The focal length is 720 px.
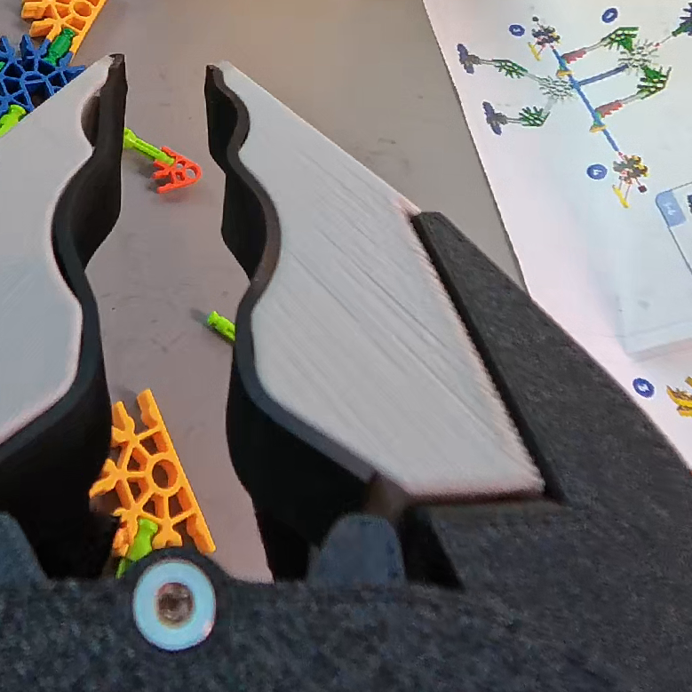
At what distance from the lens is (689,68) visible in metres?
0.296

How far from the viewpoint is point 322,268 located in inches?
3.52

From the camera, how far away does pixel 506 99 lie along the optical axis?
1.023ft

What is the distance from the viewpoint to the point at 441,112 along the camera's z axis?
0.289m

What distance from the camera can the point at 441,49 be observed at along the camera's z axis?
30.4 cm

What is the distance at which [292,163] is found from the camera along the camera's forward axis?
0.340 feet

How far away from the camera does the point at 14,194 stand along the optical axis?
8.9cm

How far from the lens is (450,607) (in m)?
0.062

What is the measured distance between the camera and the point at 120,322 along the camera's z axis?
185 mm
